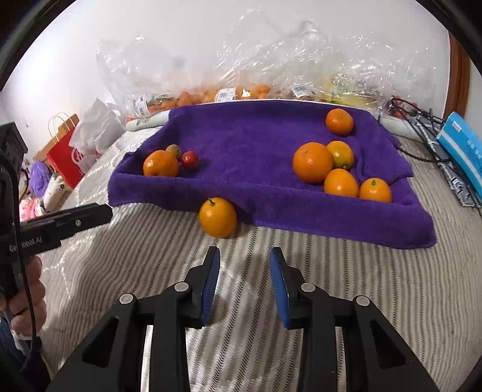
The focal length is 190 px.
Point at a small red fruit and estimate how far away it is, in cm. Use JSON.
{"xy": [189, 158], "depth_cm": 21.3}
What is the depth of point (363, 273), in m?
0.117
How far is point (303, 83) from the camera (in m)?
0.277
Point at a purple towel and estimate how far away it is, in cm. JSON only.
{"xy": [245, 143], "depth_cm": 24.8}
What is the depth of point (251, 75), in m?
0.332
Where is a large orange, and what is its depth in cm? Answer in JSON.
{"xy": [312, 159], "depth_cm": 16.2}
